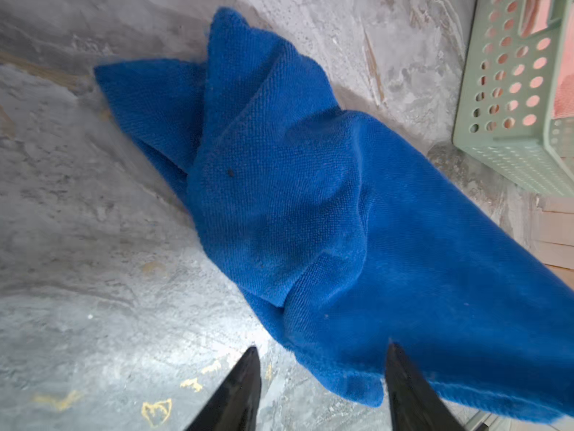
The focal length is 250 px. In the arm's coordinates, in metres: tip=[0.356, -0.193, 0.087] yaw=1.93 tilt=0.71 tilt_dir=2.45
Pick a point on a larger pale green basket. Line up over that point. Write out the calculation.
Larger pale green basket: at (508, 132)
Spot straight below the gripper: (258, 302)
Error right in the picture ~ 0.225 m
Error up in the picture ~ 0.106 m
Picture right, in the arm's axes = (cos(yaw), sin(yaw)) = (cos(1.93), sin(1.93)) = (-0.352, 0.936)
Picture up, in the arm's axes = (-sin(yaw), cos(yaw)) = (-0.936, -0.352)
Move = error right * picture right + error up * picture up = 0.225 * (-0.352, 0.936) + 0.106 * (-0.936, -0.352) = (-0.178, 0.173) m
Target = tip + move = (0.356, -0.193) + (-0.178, 0.173) = (0.178, -0.020) m
Length of the move = sqrt((-0.178)**2 + 0.173**2) = 0.248 m
Lined up already (within 0.02 m)? 0.248 >= 0.02, so no
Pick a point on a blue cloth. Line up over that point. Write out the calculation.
Blue cloth: at (362, 256)
Spot straight below the gripper: (258, 302)
Error right in the picture ~ 0.055 m
Error up in the picture ~ 0.022 m
Picture right, in the arm's axes = (cos(yaw), sin(yaw)) = (cos(1.93), sin(1.93)) = (-0.352, 0.936)
Picture up, in the arm's axes = (-sin(yaw), cos(yaw)) = (-0.936, -0.352)
Move = error right * picture right + error up * picture up = 0.055 * (-0.352, 0.936) + 0.022 * (-0.936, -0.352) = (-0.040, 0.044) m
Target = tip + move = (0.356, -0.193) + (-0.040, 0.044) = (0.316, -0.149) m
Length of the move = sqrt((-0.040)**2 + 0.044**2) = 0.059 m
Lined up already (within 0.02 m)? 0.059 >= 0.02, so no
